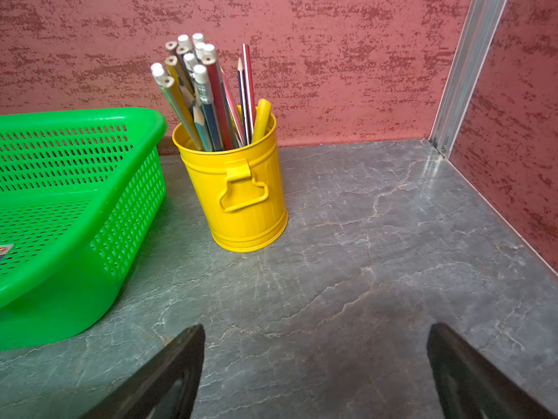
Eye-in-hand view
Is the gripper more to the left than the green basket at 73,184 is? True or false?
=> False.
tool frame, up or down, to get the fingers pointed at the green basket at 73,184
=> Down.
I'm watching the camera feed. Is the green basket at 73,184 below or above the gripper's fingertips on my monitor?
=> Above.
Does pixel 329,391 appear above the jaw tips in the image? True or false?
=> False.
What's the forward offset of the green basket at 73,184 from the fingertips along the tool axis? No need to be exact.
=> Roughly 24cm.
